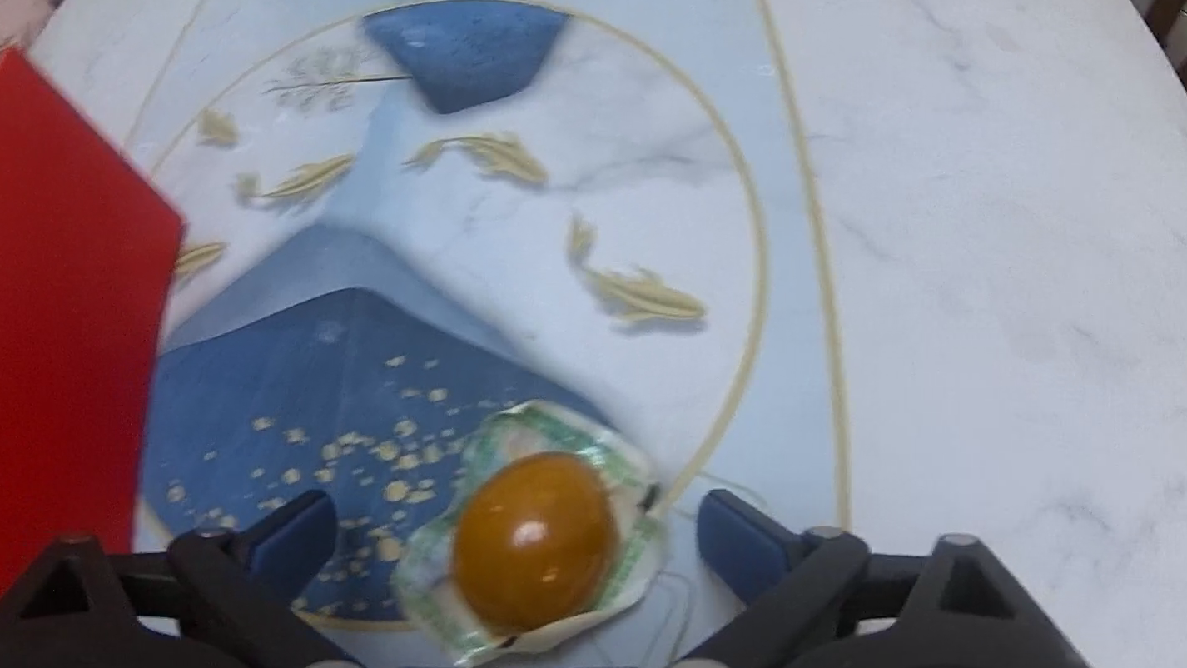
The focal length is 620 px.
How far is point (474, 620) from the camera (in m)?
0.128
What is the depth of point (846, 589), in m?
0.075
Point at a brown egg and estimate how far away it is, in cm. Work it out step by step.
Location: (534, 540)
Edges: (453, 572), (610, 512)
Size in the image = sqrt((610 - 453)^2 + (572 - 512)^2) = 168 px
True size ≈ 3.6 cm
Distance = focal length * true size / size in the image = 620 * 3.6 / 168 = 13.3 cm
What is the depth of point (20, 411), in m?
0.129
